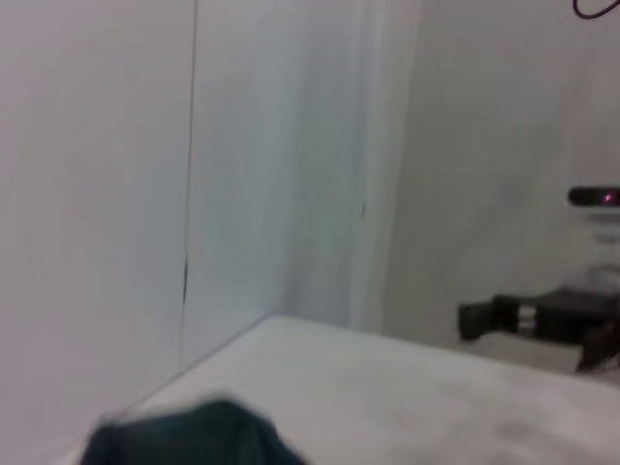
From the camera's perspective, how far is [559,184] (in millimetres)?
1322

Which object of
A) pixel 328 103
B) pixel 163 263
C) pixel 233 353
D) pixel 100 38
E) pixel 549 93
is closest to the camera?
pixel 100 38

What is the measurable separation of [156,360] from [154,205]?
17.7cm

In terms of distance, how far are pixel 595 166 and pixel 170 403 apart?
1.07m

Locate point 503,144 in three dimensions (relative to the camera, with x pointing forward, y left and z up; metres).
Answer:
(1.344, -0.451, 0.204)

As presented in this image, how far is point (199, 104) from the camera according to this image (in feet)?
2.03

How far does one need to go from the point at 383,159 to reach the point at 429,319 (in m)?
0.44

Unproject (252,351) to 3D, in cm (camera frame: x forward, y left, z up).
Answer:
(77.9, 6.8, -15.4)

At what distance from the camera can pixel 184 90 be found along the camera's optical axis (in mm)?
592

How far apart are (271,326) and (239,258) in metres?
0.14

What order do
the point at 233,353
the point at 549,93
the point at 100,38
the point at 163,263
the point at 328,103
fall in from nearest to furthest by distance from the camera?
the point at 100,38 → the point at 163,263 → the point at 233,353 → the point at 328,103 → the point at 549,93

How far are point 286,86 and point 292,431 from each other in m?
0.45

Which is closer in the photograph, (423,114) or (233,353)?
(233,353)

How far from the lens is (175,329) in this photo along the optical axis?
0.67m

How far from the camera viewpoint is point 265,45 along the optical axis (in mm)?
727

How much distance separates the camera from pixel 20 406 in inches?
18.90

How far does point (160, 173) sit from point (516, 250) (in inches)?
39.89

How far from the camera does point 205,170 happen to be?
25.81 inches

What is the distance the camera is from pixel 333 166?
1022 millimetres

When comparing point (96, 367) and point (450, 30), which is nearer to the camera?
point (96, 367)

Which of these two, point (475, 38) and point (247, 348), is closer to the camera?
point (247, 348)

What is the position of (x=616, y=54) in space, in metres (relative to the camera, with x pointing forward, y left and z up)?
(1.249, -0.656, 0.378)

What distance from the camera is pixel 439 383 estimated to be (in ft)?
2.46
